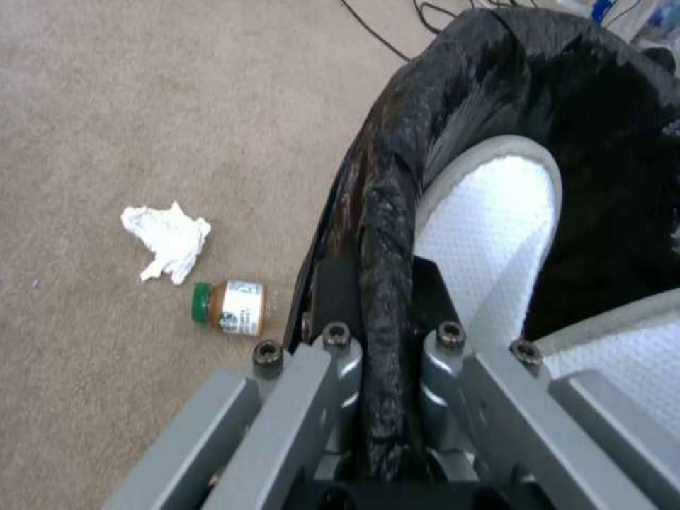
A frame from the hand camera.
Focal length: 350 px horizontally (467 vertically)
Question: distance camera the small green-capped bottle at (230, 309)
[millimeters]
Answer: roughly 440mm

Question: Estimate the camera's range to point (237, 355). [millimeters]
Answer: roughly 456mm

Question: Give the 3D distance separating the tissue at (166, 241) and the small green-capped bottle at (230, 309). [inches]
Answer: roughly 5.1in

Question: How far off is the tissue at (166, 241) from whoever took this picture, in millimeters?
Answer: roughly 484mm

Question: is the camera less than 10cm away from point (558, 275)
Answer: nope

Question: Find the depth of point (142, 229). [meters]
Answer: roughly 0.474m

